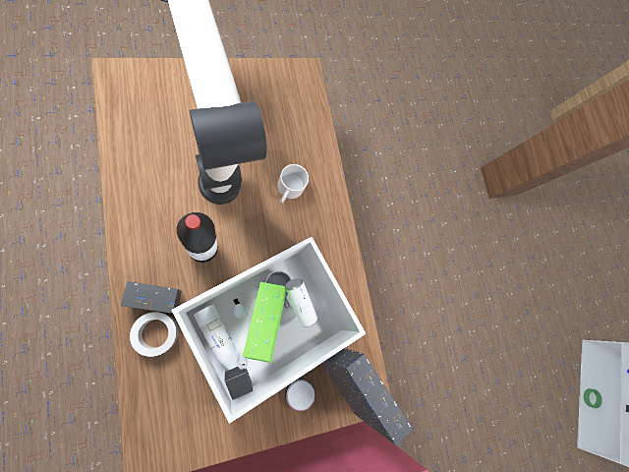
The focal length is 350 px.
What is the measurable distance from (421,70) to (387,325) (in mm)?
1578

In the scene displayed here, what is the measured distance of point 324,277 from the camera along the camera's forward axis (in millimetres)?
1005

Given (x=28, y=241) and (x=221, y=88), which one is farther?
(x=28, y=241)

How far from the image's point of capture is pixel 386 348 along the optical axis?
69.65 inches

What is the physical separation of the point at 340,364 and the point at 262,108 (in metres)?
0.86

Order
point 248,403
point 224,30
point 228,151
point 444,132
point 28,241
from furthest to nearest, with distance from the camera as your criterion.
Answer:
1. point 444,132
2. point 224,30
3. point 28,241
4. point 248,403
5. point 228,151

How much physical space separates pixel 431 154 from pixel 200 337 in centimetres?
167.3

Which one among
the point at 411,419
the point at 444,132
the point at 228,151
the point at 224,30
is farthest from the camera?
the point at 444,132

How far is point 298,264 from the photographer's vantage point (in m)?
1.12

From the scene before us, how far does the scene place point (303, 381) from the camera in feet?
3.33

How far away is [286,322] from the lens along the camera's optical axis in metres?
1.07

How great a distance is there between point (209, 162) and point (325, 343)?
67.1 centimetres

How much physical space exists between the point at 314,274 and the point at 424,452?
1228mm

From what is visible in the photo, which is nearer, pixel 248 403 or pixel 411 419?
pixel 248 403

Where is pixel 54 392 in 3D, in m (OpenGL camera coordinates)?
(-1.041, -0.628, -1.415)

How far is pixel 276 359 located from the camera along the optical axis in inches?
41.04

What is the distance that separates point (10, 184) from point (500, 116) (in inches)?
105.89

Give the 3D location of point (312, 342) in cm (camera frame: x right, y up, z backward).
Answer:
(-0.7, -32.5, -107.6)

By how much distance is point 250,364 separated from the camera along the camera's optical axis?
1023mm

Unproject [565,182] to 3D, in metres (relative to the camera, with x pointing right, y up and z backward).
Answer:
(1.623, 0.346, -2.284)

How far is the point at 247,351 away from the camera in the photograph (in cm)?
86.5

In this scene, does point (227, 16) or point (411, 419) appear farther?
point (227, 16)

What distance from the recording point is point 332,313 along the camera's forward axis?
43.53 inches
